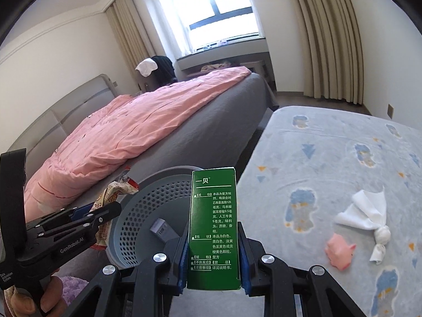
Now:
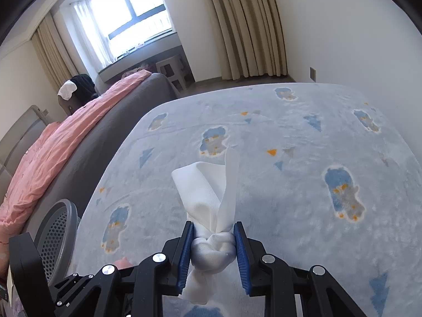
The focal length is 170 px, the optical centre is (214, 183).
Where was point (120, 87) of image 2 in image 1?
[225, 76]
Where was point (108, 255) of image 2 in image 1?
[299, 235]
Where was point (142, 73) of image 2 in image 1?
[242, 69]
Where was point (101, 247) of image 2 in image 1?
[286, 226]
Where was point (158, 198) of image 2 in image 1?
[342, 188]
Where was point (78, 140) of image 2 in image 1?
[190, 112]
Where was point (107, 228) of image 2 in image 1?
[290, 207]
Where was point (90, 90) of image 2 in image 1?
[170, 73]
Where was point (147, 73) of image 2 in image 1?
[248, 71]
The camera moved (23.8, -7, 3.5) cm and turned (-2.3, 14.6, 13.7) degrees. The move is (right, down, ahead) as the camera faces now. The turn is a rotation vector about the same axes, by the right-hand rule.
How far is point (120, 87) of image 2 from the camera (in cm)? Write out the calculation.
Match in image 1: (225, 76)
Lens distortion: too large to triangulate
Estimated depth: about 73.5 cm
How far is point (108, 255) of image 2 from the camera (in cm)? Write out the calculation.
Match in image 1: (299, 235)
Lens distortion: too large to triangulate
Estimated depth: about 20.5 cm
